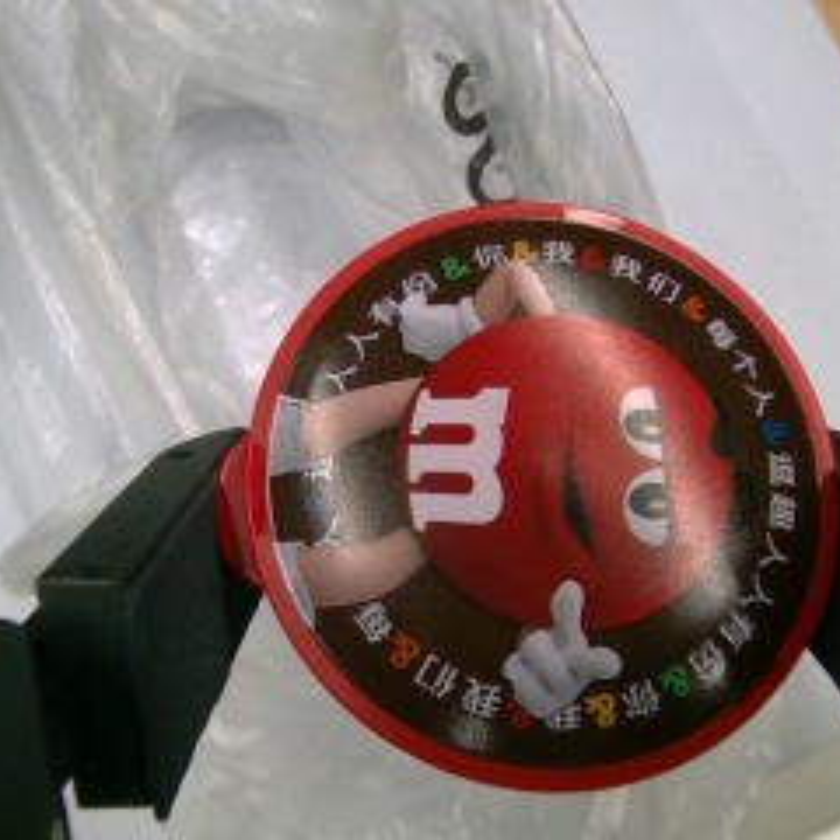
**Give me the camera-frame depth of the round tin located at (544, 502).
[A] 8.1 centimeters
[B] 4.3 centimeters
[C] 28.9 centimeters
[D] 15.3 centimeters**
A

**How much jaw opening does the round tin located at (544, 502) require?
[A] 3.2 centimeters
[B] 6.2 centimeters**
B

